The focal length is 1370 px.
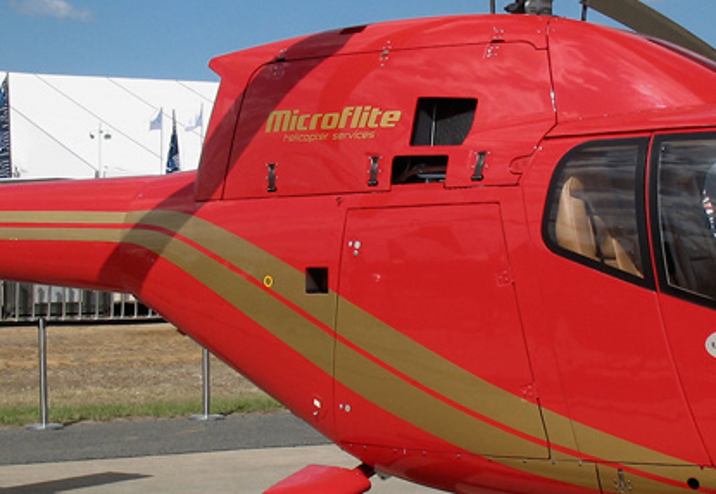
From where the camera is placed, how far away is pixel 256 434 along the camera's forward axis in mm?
14861

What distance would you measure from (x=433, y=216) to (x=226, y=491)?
5.28 m

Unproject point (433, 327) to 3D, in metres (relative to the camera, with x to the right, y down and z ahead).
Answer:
(0.37, 0.39, 6.62)

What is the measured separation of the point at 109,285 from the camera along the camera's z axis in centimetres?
854

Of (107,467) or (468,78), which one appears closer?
(468,78)

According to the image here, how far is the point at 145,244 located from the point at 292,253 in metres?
1.23

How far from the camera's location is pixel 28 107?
42107 mm

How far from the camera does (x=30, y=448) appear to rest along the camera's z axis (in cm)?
1373

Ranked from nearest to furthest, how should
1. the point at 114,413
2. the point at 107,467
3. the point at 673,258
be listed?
the point at 673,258, the point at 107,467, the point at 114,413

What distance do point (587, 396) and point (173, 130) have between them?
35559 mm

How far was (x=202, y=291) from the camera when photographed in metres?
7.74

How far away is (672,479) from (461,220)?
1.57 meters

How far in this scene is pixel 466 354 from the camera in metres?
6.51

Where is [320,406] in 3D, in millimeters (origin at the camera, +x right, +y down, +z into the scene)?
(-197, 839, 7212)

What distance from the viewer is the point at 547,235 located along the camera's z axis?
6259 millimetres

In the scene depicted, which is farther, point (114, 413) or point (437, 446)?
point (114, 413)

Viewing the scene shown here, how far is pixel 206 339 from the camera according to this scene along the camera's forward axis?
7.83 meters

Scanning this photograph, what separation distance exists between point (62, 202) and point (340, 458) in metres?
5.55

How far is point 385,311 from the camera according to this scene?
6.81 m

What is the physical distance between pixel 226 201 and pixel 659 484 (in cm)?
294

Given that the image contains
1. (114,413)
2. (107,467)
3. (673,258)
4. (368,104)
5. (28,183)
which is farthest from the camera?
(114,413)

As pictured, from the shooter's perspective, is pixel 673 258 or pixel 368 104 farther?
pixel 368 104

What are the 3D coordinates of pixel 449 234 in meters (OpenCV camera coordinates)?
(0.44, -0.06, 6.57)
